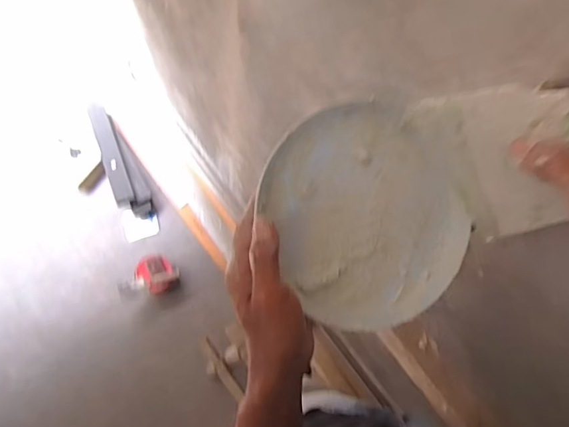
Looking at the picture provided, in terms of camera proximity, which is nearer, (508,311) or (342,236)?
(342,236)

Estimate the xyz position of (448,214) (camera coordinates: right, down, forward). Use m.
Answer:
(0.136, 0.001, 0.384)

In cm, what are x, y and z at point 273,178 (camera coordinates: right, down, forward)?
(-0.9, -2.7, 34.9)

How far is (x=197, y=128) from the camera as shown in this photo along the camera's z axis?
6.596 feet

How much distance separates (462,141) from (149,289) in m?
1.949

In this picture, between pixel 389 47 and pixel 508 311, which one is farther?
pixel 508 311

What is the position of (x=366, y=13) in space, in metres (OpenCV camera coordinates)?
(0.099, -0.241, 0.550)

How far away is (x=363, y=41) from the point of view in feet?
1.927

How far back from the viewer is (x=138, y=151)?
7.478ft

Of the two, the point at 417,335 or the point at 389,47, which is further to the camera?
the point at 417,335

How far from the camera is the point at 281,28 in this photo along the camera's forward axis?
0.767 m

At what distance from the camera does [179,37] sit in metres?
1.375

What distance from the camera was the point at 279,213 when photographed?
1.155 ft

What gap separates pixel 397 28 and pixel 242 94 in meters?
0.673

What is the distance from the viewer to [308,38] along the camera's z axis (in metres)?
0.712

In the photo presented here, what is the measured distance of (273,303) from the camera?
0.314 m

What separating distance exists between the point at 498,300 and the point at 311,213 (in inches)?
19.15

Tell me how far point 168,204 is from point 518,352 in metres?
1.858

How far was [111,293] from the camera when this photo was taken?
242.7cm

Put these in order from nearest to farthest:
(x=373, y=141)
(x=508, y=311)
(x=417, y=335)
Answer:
1. (x=373, y=141)
2. (x=417, y=335)
3. (x=508, y=311)

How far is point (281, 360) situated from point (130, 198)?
80.22 inches

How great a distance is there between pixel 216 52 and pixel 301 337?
38.34 inches

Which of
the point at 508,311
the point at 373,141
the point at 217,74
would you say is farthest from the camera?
the point at 217,74
